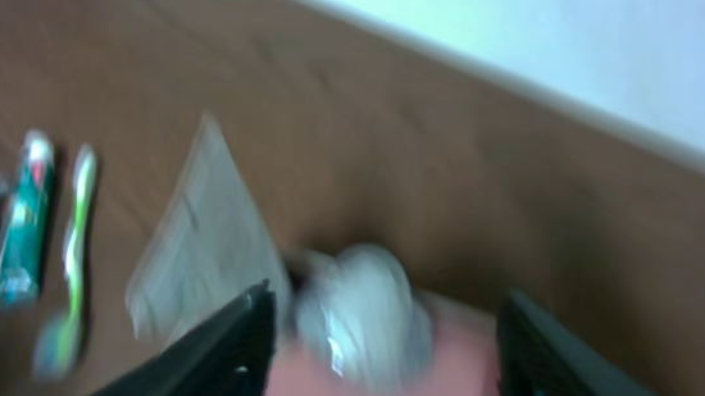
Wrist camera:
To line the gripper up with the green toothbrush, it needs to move 237 mm to the left.
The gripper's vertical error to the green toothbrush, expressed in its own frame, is 167 mm down.
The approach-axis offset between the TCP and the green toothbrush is 149 mm.
